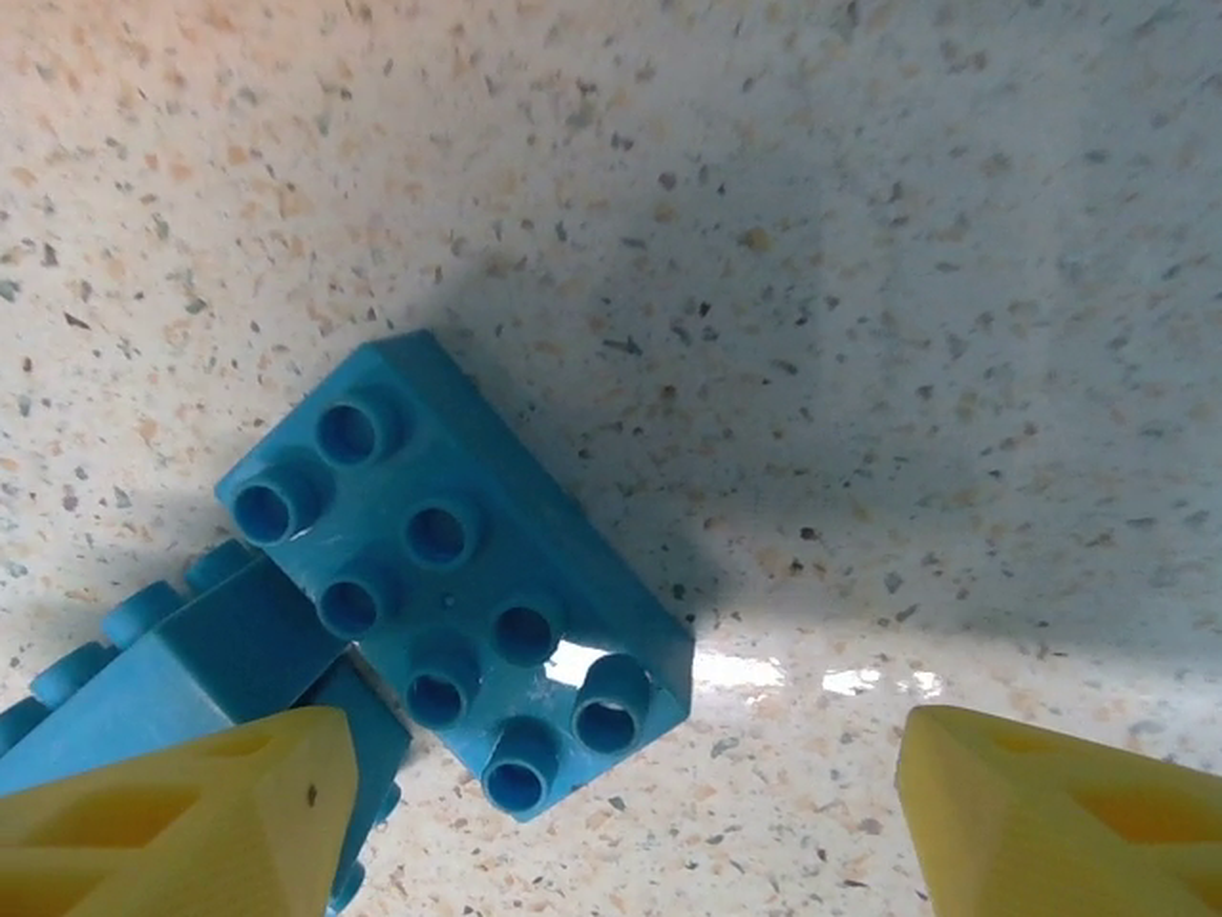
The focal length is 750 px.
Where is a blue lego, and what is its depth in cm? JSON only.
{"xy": [440, 553], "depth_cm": 9.4}
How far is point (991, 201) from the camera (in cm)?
9.5
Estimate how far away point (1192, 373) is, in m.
0.097
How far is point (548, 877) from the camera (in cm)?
13.1
